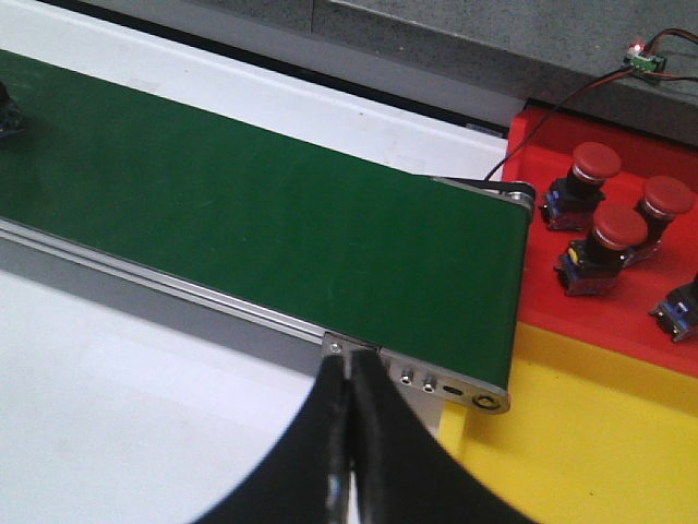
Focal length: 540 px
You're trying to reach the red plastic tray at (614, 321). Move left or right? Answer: right
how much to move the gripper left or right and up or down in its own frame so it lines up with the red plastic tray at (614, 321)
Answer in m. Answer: right: 0.21; down: 0.13
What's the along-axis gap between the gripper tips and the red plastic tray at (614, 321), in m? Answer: 0.28
